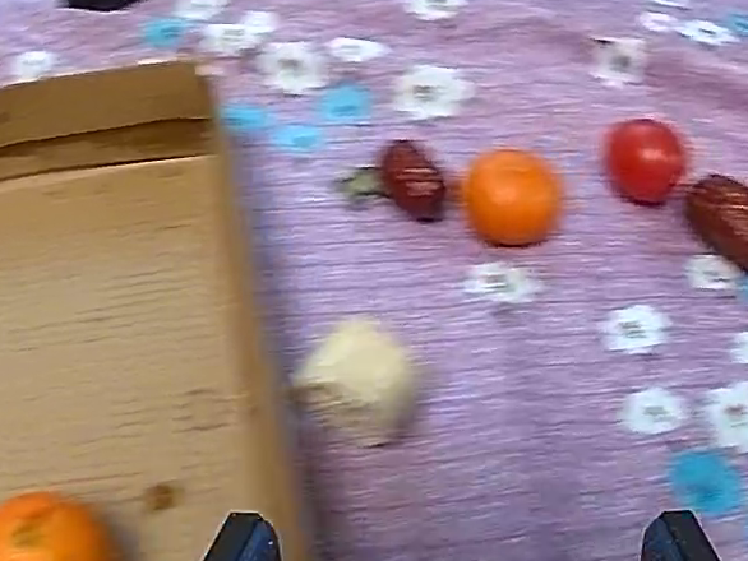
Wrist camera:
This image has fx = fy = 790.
Does the red fruit at (642, 153) span less than 10 millimeters in width? no
How should the dark brown date at (742, 222) be displaced, using the camera's left/right, up/down and forward/back directions, so that it sits where the red fruit at (642, 153) is? Give it in millimetres. Positive means left and down and forward. [+32, -25, +11]
